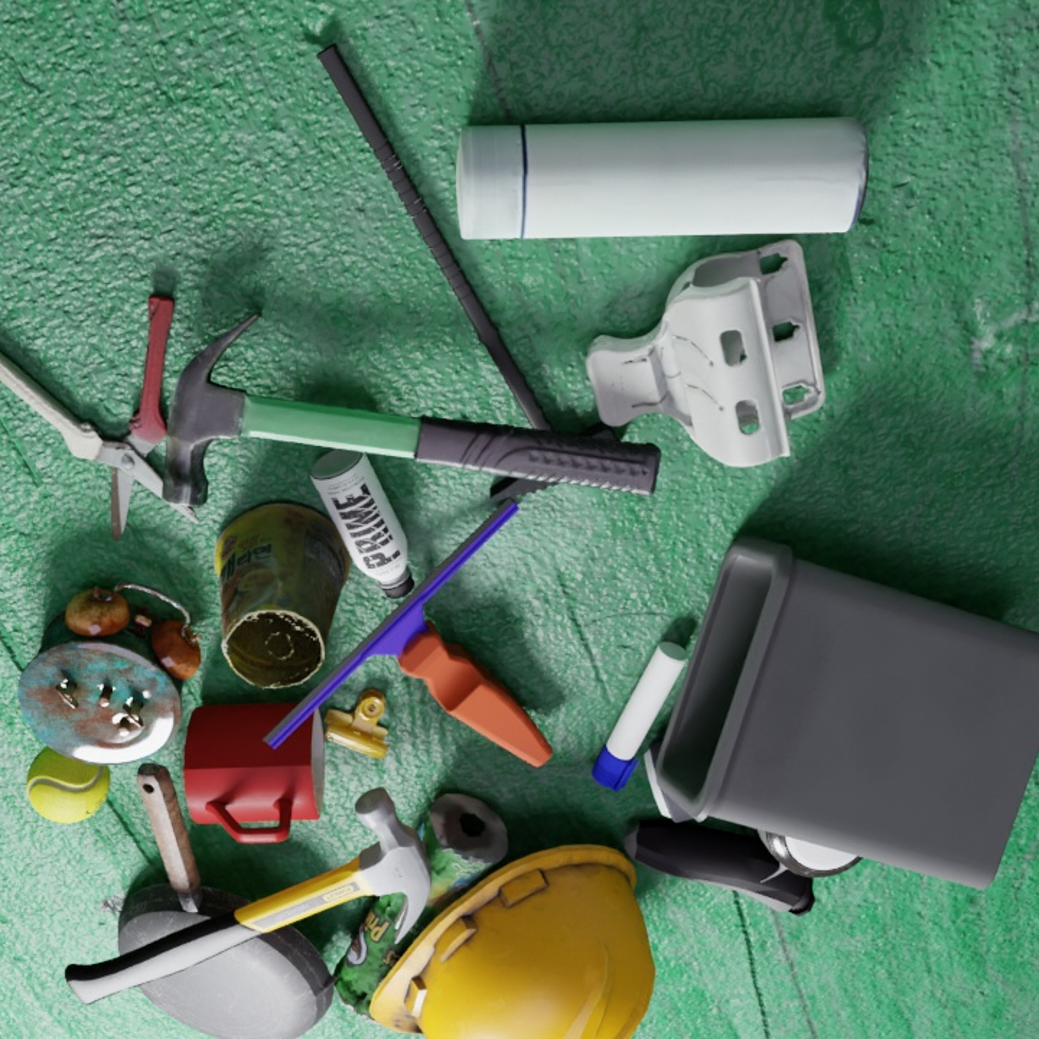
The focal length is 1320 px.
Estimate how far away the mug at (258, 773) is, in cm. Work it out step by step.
Opposite edges: (183, 771), (324, 771)
Real size across the line of sight ≈ 10.8 cm
Size in pixels = 324 − 183 = 141 px
Depth = focal length × real size / size in pixels = 1320 × 10.8 / 141 = 101.1 cm
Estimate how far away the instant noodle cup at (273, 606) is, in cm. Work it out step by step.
Opposite edges: (279, 501), (279, 688)
Real size across the line of sight ≈ 13.0 cm
Size in pixels = 688 − 501 = 187 px
Depth = focal length × real size / size in pixels = 1320 × 13.0 / 187 = 91.8 cm
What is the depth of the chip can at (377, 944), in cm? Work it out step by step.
Opposite edges: (491, 807), (336, 989)
Real size across the line of sight ≈ 20.0 cm
Size in pixels = √((491 − 336)² + (989 − 807)²) = 239 px
Depth = focal length × real size / size in pixels = 1320 × 20.0 / 239 = 110.5 cm
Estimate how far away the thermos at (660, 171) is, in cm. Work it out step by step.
Opposite edges: (455, 182), (868, 174)
Real size across the line of sight ≈ 24.1 cm
Size in pixels = √((868 − 455)² + (182 − 174)²) = 413 px
Depth = focal length × real size / size in pixels = 1320 × 24.1 / 413 = 77.0 cm
